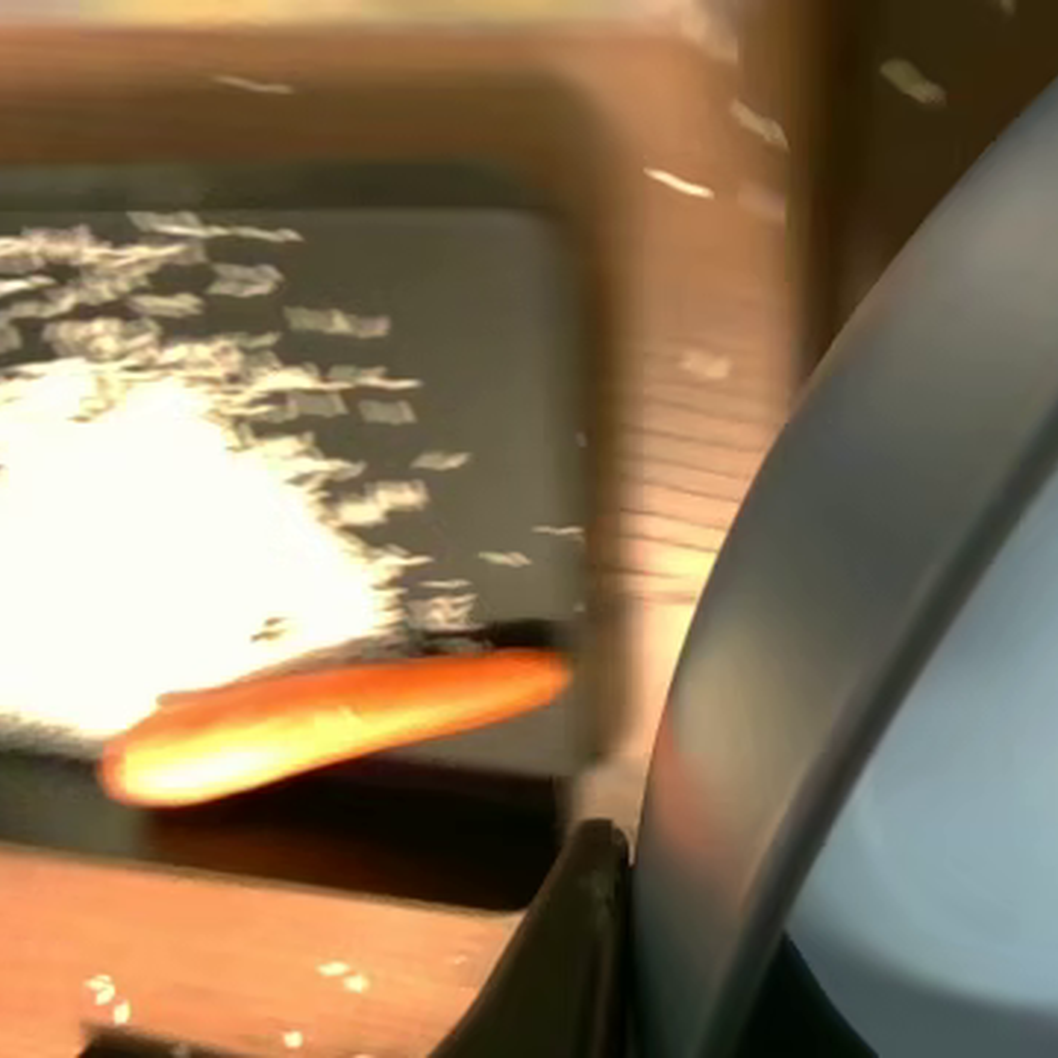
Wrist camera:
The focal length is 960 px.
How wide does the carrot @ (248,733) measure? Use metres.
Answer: 0.024 metres
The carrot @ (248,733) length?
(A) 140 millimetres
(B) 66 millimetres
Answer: A
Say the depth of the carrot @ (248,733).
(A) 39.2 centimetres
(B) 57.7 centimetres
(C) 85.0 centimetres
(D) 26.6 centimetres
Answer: D
